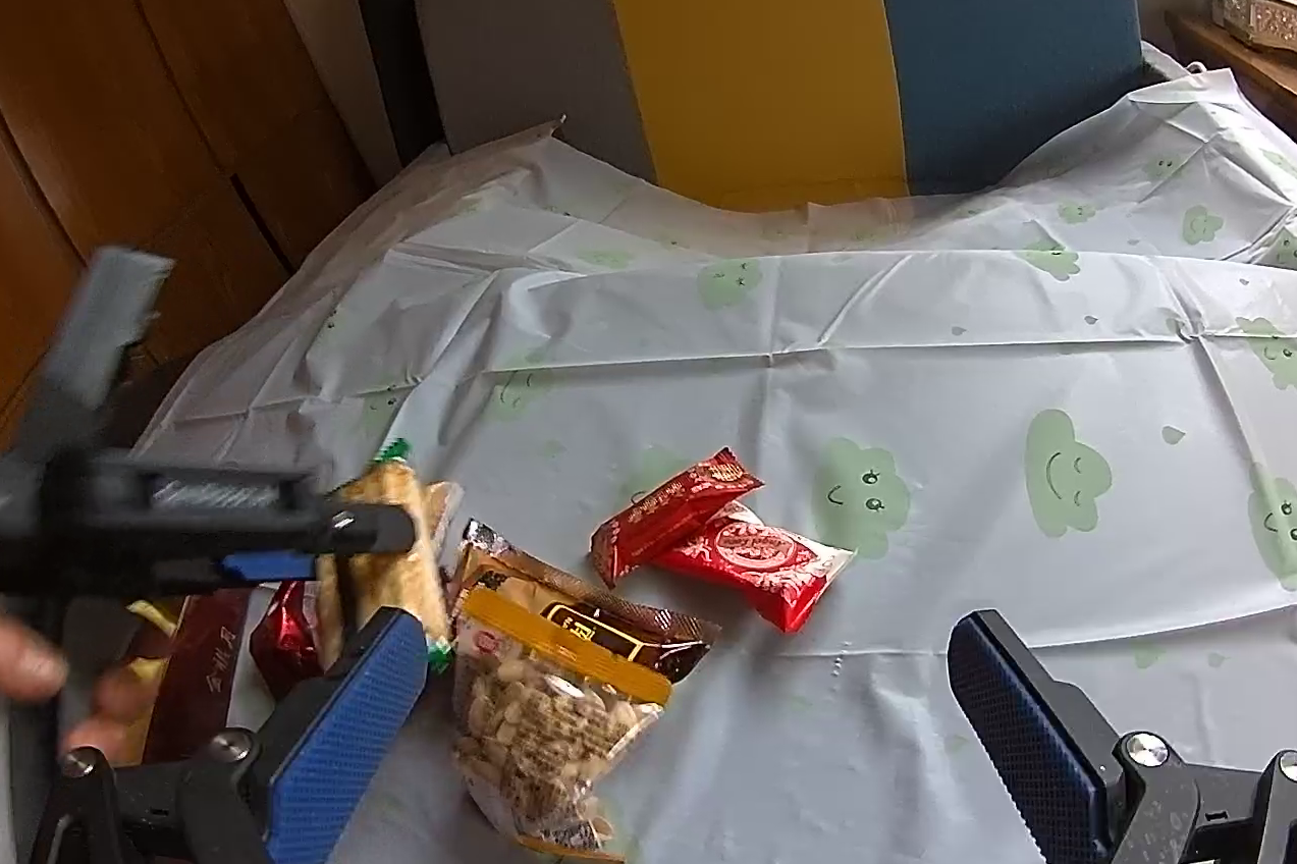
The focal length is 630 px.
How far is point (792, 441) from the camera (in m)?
0.301
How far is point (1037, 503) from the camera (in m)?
0.242
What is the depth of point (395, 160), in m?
1.347
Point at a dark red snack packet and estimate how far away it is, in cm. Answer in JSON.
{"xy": [677, 509], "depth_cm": 26.3}
